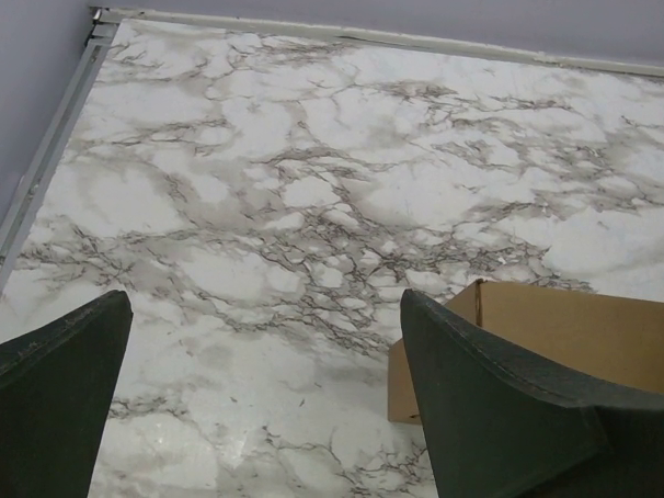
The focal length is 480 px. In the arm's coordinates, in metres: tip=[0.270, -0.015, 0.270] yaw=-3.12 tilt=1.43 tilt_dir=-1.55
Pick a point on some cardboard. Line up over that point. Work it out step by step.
Cardboard: pixel (659, 347)
Spot straight below the gripper: (259, 442)
Offset right in the picture ≈ 0.190 m
Offset up in the picture ≈ 0.012 m
Picture right, in the arm's axes = (cos(yaw), sin(yaw)) = (cos(-3.12), sin(-3.12)) = (-1.000, -0.022)
Picture up, in the arm's axes = (-sin(yaw), cos(yaw)) = (0.022, -1.000)
Move = offset right * picture right + offset up * picture up = 0.190 * (-1.000, -0.022) + 0.012 * (0.022, -1.000) = (-0.190, -0.016) m
New position = tip + move = (0.270, -0.015) + (-0.190, -0.016) = (0.080, -0.031) m
Length of the move = sqrt((-0.190)^2 + (-0.016)^2) = 0.191 m
Already lined up (within 0.02 m)? 0.191 >= 0.02, so no
